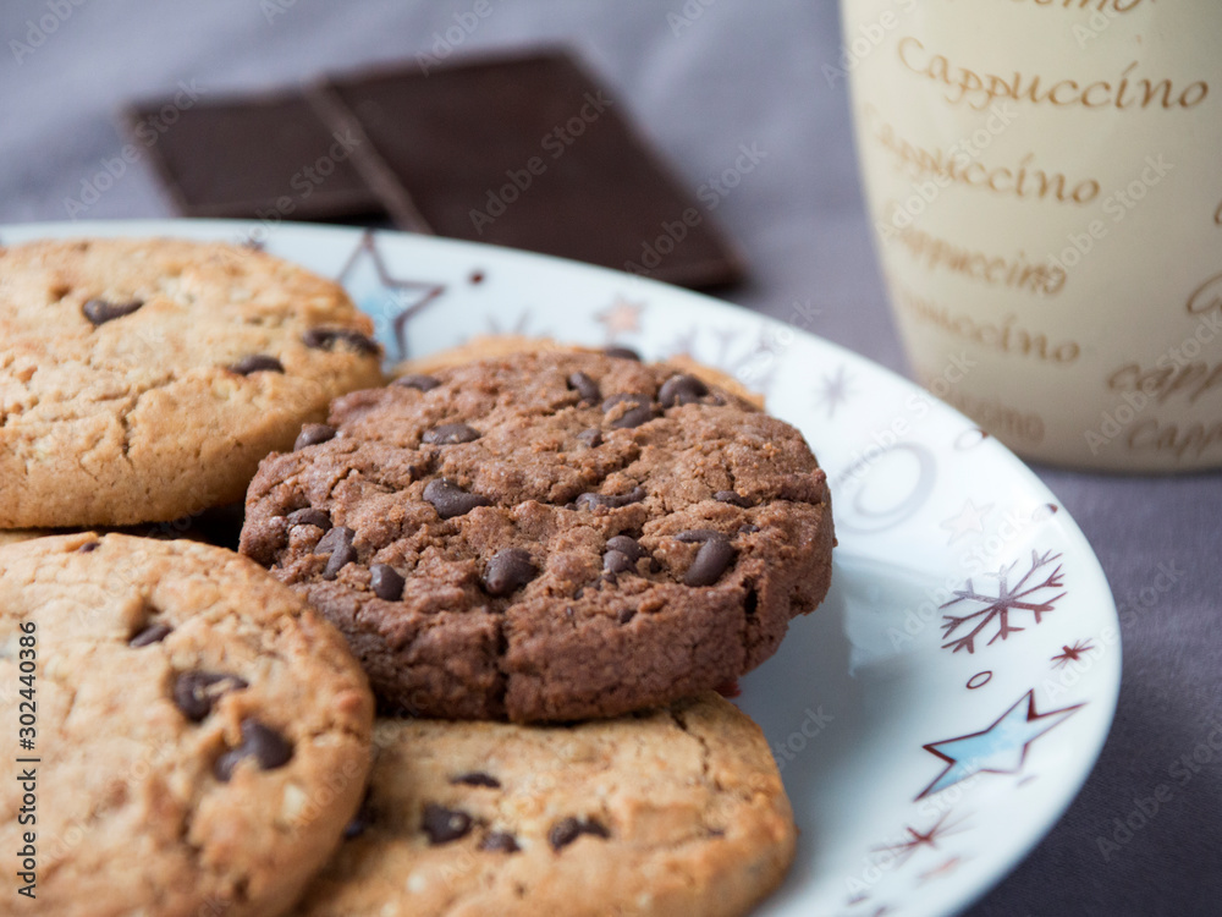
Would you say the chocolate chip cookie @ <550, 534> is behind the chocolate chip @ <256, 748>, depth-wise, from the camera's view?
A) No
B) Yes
B) Yes
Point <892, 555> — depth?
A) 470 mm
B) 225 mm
B) 225 mm
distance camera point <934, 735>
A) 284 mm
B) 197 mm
B) 197 mm
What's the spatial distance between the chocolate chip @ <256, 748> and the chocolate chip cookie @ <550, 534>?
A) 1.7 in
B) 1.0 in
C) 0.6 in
A) 1.7 in
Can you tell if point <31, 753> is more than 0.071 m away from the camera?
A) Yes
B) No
A) Yes
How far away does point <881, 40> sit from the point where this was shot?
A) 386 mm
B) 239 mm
B) 239 mm
